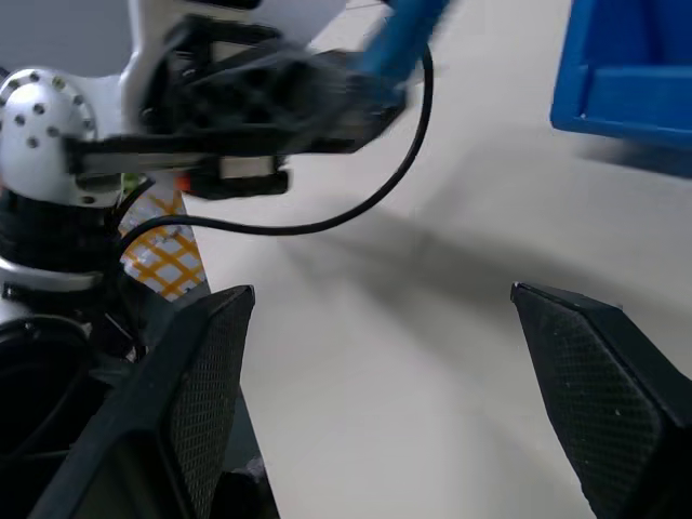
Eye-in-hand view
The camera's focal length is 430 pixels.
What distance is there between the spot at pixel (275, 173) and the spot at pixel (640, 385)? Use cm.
13 cm
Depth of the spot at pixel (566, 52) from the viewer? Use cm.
19 cm
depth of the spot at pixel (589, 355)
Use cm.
7 cm
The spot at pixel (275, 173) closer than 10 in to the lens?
yes
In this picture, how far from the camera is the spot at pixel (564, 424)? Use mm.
80 mm
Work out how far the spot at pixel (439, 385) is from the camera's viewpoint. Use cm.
19 cm
